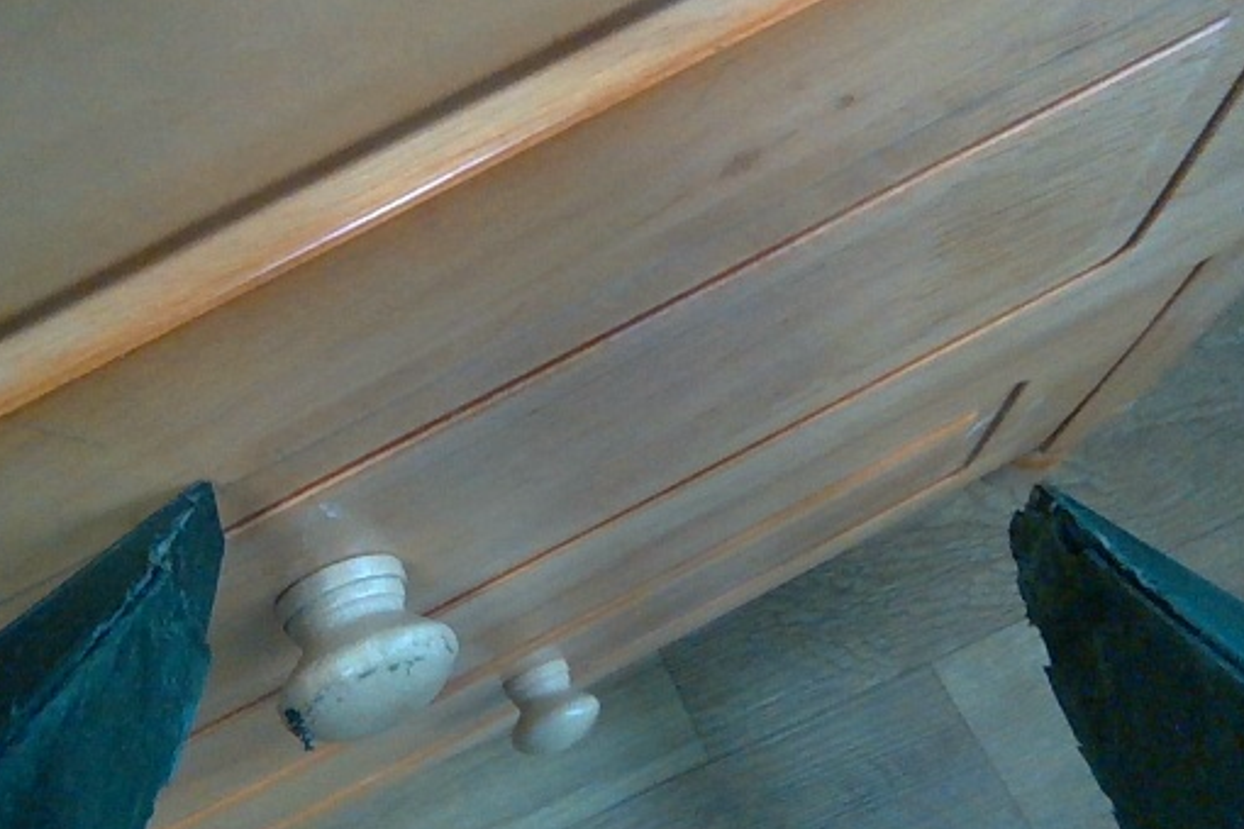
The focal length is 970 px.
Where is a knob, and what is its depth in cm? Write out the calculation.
Position in the image: (374, 666)
Edge pixels: (312, 573), (394, 723)
Size in pixels = sqrt((394 - 312)^2 + (723 - 573)^2) = 171 px
Physical size: about 2.3 cm
Depth = focal length * physical size / size in pixels = 970 * 2.3 / 171 = 13.0 cm
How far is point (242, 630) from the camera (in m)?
0.137
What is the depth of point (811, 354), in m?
0.140
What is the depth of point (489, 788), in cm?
41.8
